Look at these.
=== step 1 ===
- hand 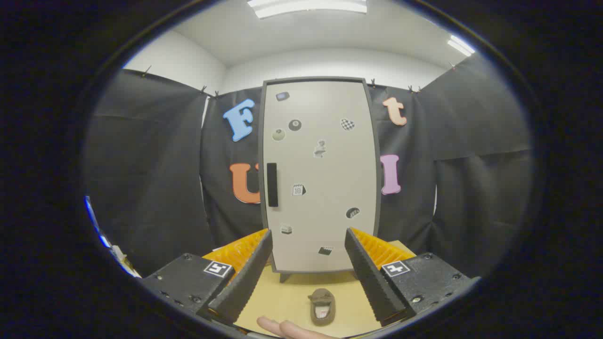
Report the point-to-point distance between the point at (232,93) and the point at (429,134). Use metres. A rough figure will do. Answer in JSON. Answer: {"result_m": 1.74}
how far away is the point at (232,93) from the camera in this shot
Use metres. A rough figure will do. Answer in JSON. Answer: {"result_m": 1.07}
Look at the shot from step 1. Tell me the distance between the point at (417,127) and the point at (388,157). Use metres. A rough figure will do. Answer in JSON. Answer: {"result_m": 0.41}
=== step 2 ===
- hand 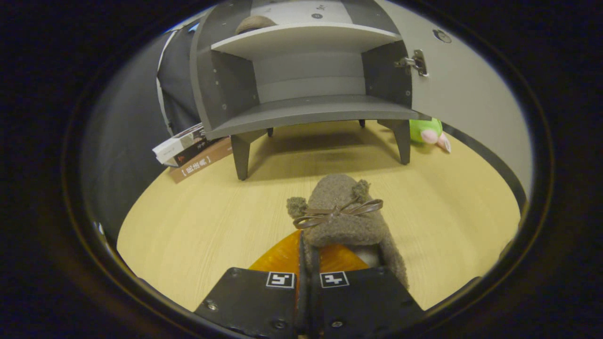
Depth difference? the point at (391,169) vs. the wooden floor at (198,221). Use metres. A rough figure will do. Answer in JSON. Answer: {"result_m": 0.08}
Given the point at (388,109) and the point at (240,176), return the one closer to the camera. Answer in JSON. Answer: {"result": "point at (388,109)"}
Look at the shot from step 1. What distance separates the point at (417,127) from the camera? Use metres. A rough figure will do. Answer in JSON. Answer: {"result_m": 0.91}
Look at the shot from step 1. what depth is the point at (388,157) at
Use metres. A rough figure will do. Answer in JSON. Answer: {"result_m": 0.97}
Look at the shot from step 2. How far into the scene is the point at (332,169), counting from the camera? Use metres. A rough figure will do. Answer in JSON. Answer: {"result_m": 0.32}
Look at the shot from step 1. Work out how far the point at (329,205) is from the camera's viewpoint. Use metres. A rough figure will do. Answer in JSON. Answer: {"result_m": 0.47}
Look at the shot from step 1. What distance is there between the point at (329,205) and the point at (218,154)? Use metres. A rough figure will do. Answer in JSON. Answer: {"result_m": 0.96}
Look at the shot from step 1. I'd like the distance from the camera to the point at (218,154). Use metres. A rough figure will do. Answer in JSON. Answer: {"result_m": 1.01}
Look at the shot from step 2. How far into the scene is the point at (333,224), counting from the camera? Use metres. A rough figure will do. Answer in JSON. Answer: {"result_m": 0.11}
